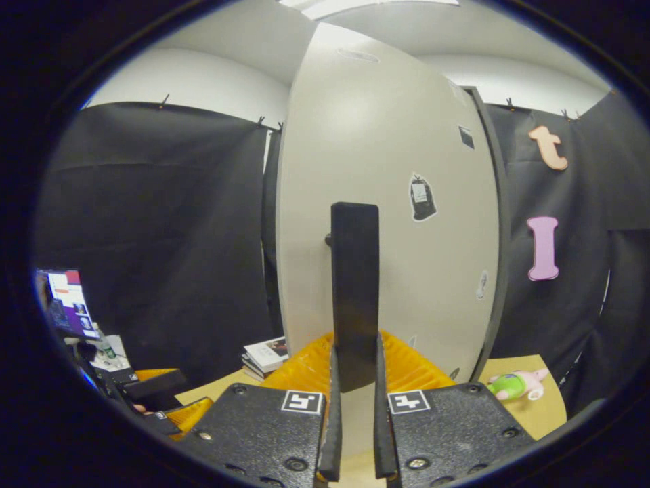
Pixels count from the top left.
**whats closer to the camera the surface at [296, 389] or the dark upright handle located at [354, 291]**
Of the surface at [296, 389] and the dark upright handle located at [354, 291], the lower depth value goes to the surface at [296, 389].

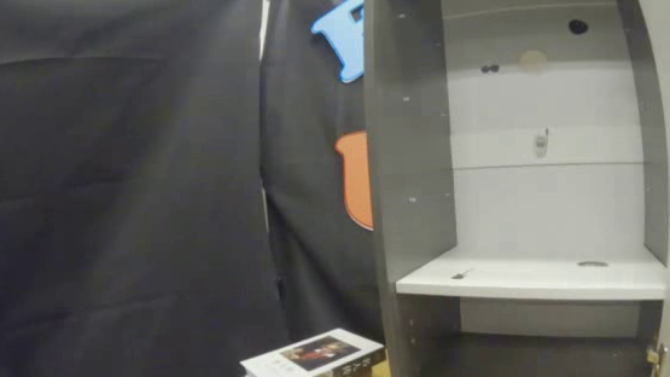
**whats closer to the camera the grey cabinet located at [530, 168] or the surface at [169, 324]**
Of the grey cabinet located at [530, 168] and the surface at [169, 324], the lower depth value goes to the grey cabinet located at [530, 168].

